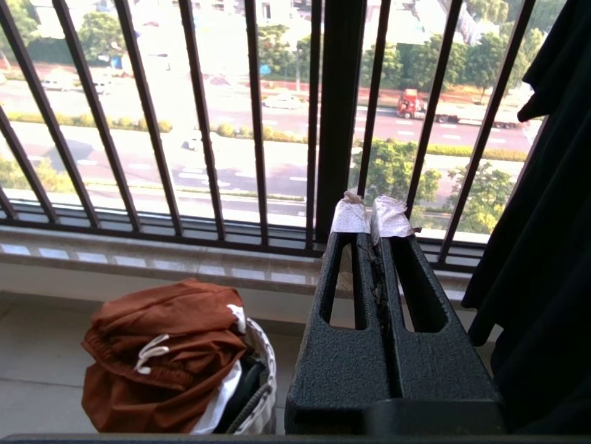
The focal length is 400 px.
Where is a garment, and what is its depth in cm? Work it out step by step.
Pixel: (151, 390)
Edges: (92, 356), (241, 356)
Size in the image = 241 - 92 = 149 px
Actual size ≈ 27.0 cm
Distance from the camera = focal length × actual size / size in the image = 400 × 27.0 / 149 = 72.5 cm
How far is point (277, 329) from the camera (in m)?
1.333
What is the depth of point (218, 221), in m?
1.119
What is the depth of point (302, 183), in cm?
106.0
